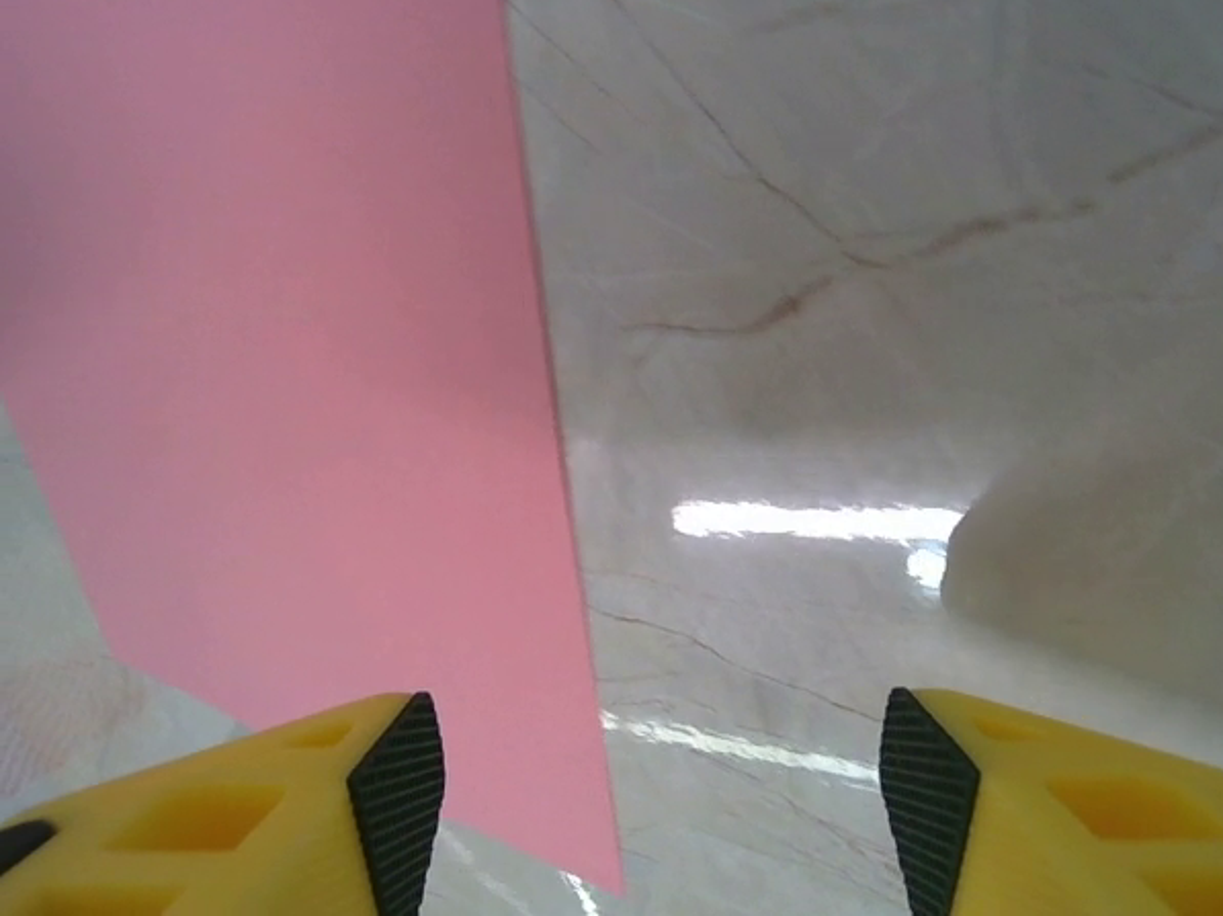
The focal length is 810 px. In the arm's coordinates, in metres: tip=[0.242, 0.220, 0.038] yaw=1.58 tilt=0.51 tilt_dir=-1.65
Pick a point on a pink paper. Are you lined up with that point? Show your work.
Pink paper: pixel (275, 378)
Going straight down, the gripper lands at: (759, 594)
Error right in the picture ≈ -0.100 m
Error up in the picture ≈ 0.018 m
Picture right, in the arm's axes = (cos(yaw), sin(yaw)) = (cos(1.58), sin(1.58)) = (-0.009, 1.000)
Picture up, in the arm's axes = (-sin(yaw), cos(yaw)) = (-1.000, -0.009)
Move = error right × picture right + error up × picture up = -0.100 × (-0.009, 1.000) + 0.018 × (-1.000, -0.009) = (-0.017, -0.100) m
Target = tip + move = (0.242, 0.220) + (-0.017, -0.100) = (0.225, 0.120) m
Length of the move = √((-0.017)² + (-0.100)²) = 0.101 m
Lined up (within 0.02 m)? 0.101 ≥ 0.02, so no
